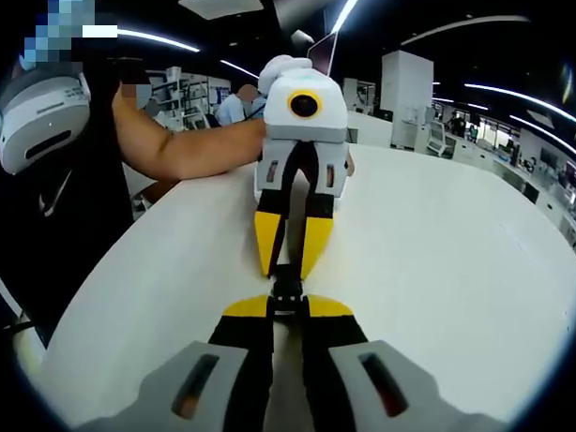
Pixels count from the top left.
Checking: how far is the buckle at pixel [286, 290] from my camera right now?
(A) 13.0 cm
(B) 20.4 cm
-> (A)
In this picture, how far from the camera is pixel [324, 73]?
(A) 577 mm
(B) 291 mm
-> (A)
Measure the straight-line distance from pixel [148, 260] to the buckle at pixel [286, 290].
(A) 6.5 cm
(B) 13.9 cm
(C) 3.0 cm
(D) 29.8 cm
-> (B)
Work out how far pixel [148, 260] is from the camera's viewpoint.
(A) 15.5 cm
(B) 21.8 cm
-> (A)
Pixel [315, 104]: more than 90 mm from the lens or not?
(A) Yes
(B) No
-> (A)
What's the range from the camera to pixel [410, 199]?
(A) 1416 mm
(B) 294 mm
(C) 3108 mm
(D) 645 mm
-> (B)
